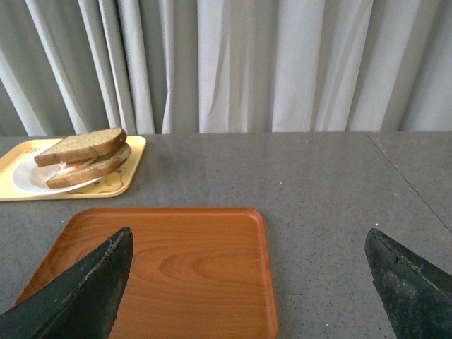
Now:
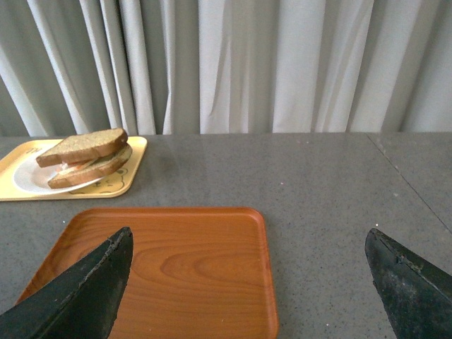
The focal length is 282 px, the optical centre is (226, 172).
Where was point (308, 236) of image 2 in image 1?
[307, 235]
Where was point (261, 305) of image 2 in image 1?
[261, 305]
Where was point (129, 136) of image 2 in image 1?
[128, 136]
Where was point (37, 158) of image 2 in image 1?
[36, 158]
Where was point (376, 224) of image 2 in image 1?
[376, 224]
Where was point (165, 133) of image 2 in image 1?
[164, 132]
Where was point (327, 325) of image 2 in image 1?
[327, 325]
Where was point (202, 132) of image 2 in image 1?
[201, 131]
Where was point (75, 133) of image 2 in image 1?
[74, 133]
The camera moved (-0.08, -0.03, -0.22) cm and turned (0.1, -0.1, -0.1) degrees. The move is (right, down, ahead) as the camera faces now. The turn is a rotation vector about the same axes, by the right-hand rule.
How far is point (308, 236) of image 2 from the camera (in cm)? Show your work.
Match in image 1: (307, 235)
Lens distortion: small
Corrected for the turn = (307, 235) rotated by (-0.1, 0.1, 0.1) degrees = (307, 236)
Disparity in x = 307 - 308 = -1 px, too small to triangulate
Estimated depth ≈ 42.4 cm
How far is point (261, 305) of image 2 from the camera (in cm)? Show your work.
Match in image 1: (261, 305)
Lens distortion: small
Corrected for the turn = (261, 305) rotated by (-0.1, 0.1, 0.1) degrees = (261, 306)
Disparity in y = 306 - 305 = 1 px, too small to triangulate
Estimated depth ≈ 33.2 cm
